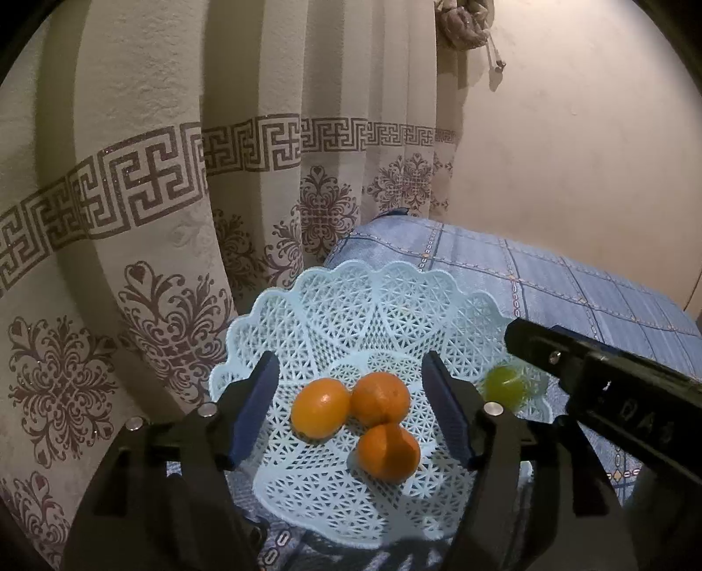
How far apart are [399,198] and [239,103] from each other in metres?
0.437

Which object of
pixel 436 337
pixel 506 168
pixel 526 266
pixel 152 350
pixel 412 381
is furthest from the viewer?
pixel 506 168

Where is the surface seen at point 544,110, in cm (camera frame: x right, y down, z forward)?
(73.6, -66.8, 64.6)

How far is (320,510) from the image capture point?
100mm

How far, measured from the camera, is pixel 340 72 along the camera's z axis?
0.896 ft

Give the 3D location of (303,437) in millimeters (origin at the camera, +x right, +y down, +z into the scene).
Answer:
(-30, 98, 157)

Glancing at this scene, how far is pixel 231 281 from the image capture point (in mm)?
295

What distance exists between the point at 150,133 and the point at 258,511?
223 millimetres

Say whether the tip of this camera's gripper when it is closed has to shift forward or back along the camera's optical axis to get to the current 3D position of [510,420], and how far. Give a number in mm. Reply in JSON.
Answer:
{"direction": "back", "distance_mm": 66}

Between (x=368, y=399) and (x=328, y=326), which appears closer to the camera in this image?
(x=368, y=399)

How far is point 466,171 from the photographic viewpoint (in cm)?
93.3

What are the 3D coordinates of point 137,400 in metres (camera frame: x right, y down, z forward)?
(-0.215, 0.113, 0.194)

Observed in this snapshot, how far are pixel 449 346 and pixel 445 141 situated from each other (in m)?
0.929

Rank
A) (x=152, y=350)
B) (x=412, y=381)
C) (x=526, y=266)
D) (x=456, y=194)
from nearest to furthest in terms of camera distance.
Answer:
(x=152, y=350) → (x=412, y=381) → (x=526, y=266) → (x=456, y=194)

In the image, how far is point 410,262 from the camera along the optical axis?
34.2 centimetres

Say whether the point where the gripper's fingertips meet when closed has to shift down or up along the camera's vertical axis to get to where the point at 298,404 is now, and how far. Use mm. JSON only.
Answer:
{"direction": "down", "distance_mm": 37}

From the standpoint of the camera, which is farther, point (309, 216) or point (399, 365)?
point (309, 216)

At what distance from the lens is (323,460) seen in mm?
145

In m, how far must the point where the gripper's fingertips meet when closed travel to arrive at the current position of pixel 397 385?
0.052

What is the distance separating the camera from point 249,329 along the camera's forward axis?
182mm

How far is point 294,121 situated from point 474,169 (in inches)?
37.79

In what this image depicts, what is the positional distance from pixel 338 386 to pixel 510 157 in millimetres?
1073

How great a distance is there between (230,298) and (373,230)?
25.8 centimetres

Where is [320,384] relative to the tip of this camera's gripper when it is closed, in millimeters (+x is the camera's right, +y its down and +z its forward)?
(-17, 26, 33)

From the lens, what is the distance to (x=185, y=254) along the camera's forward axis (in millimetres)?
143

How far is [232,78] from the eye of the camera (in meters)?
0.165

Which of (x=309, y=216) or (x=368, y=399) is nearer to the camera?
(x=368, y=399)
